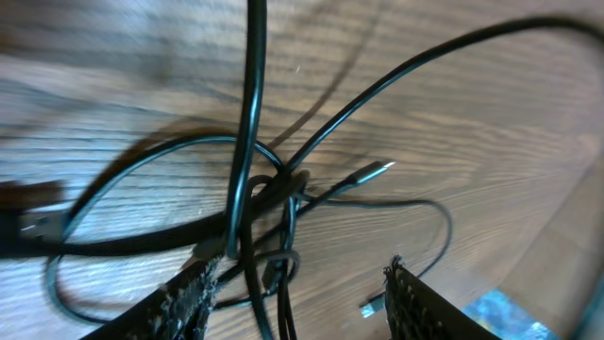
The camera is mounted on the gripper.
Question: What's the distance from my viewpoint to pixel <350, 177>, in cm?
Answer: Around 22 cm.

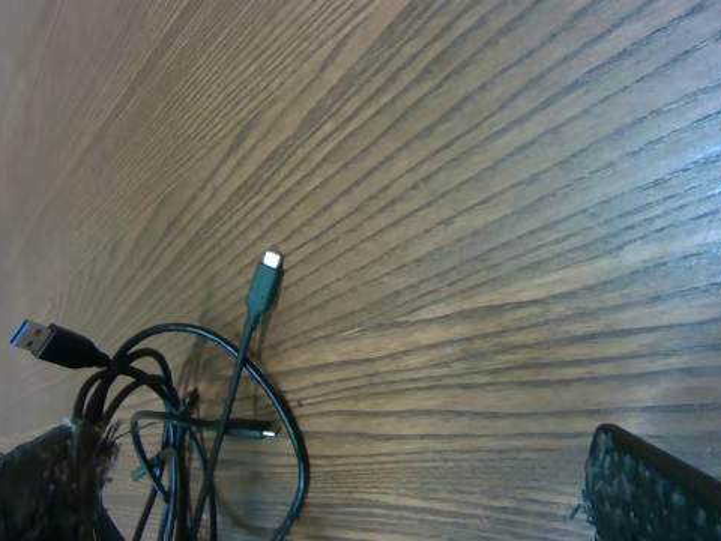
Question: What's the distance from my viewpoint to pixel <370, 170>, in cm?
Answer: Around 20 cm.

